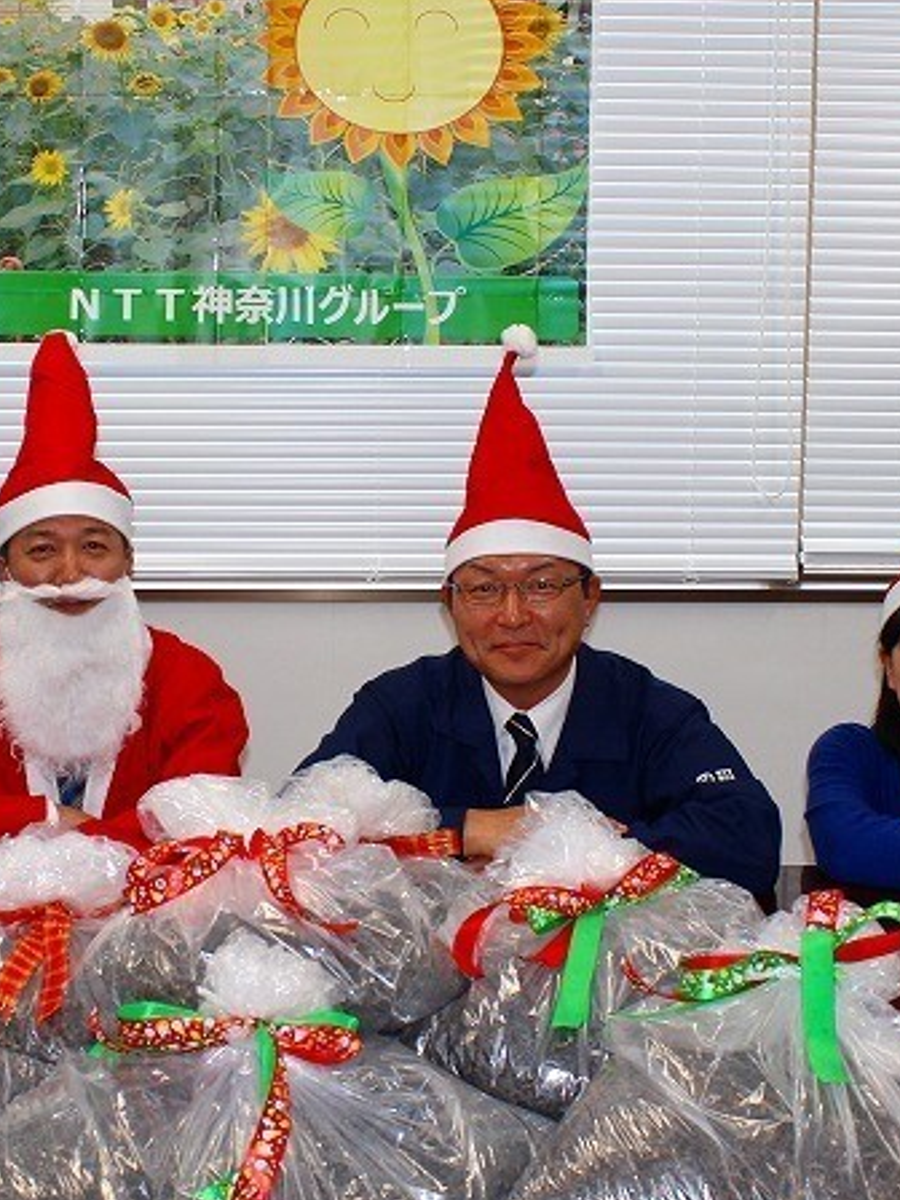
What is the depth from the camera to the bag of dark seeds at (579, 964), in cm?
141.7
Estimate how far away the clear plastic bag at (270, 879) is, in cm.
144.1
